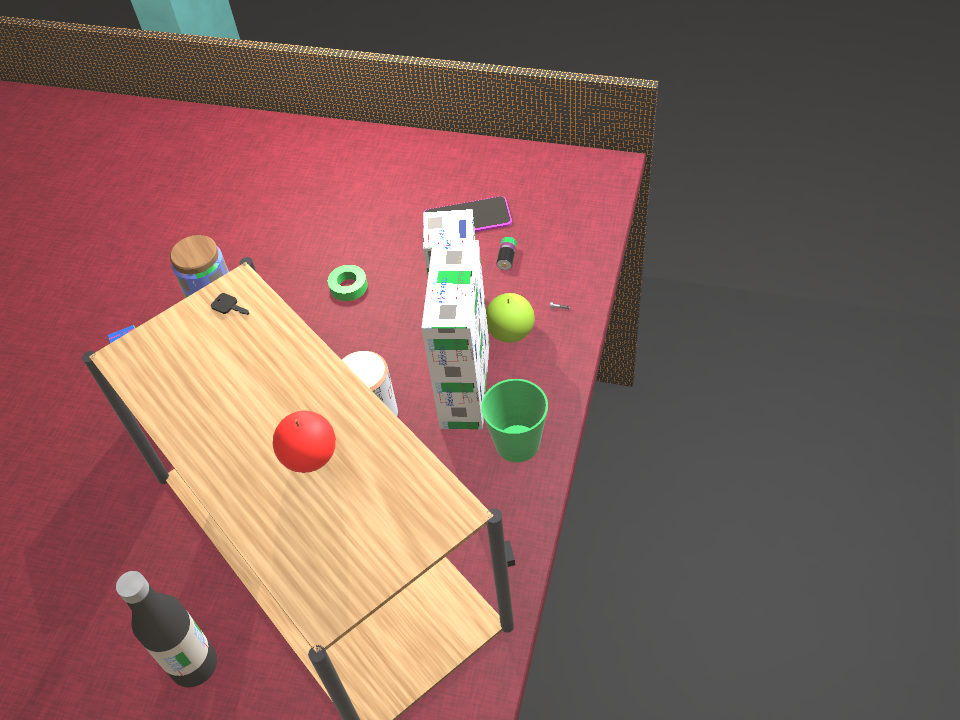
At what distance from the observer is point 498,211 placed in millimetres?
1710

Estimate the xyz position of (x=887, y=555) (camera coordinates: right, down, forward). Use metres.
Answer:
(0.812, 0.389, 2.037)

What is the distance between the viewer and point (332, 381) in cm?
117.0

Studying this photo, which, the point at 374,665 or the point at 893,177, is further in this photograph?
the point at 893,177

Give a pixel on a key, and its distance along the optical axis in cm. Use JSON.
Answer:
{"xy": [227, 304], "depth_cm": 124.9}

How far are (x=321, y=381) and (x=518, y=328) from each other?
1.360ft

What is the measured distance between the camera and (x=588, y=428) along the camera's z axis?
2269 mm

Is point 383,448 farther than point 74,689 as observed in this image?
No

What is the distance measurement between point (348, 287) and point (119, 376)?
1.604 feet

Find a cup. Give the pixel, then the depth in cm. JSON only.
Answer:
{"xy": [515, 415], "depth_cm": 143.9}

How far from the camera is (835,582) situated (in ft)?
6.596

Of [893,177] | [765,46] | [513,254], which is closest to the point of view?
[513,254]

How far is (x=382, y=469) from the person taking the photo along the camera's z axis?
109.4 cm

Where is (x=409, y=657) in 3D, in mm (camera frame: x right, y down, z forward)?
(-86, 365, 1254)

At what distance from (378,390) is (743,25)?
223.0 centimetres

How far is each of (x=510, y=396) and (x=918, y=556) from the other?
108.9 centimetres

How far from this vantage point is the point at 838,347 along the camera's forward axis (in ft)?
7.726

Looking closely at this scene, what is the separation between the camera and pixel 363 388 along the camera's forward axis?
3.809 feet

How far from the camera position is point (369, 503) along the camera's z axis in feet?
3.510
